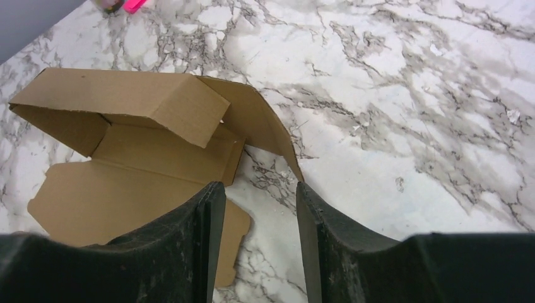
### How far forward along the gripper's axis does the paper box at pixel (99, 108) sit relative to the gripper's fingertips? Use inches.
2.7in

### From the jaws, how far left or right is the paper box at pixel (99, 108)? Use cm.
11.6cm to the left

